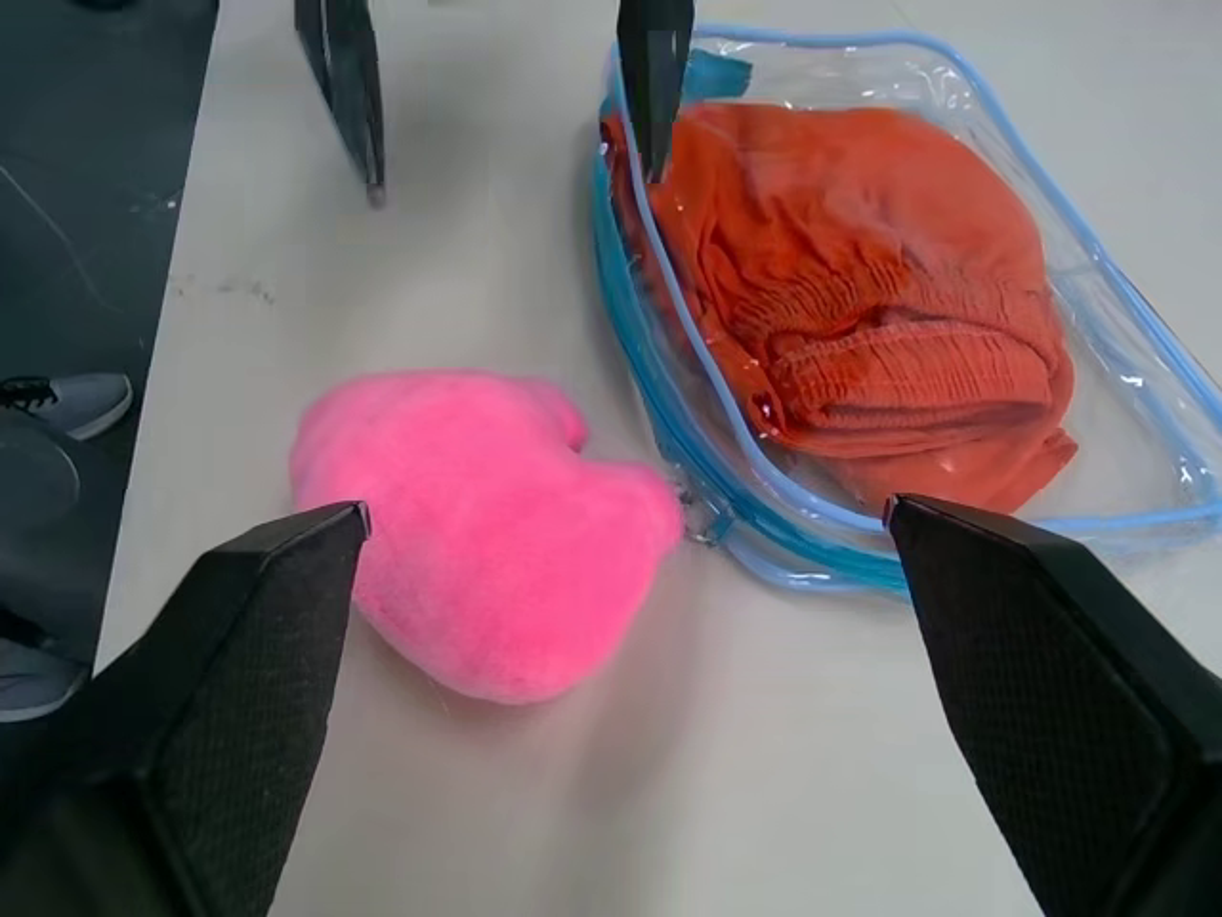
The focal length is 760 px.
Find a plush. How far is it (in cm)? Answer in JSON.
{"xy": [510, 558], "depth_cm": 16.5}
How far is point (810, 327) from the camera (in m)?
0.24
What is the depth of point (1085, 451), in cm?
25.7
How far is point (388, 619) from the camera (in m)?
0.16
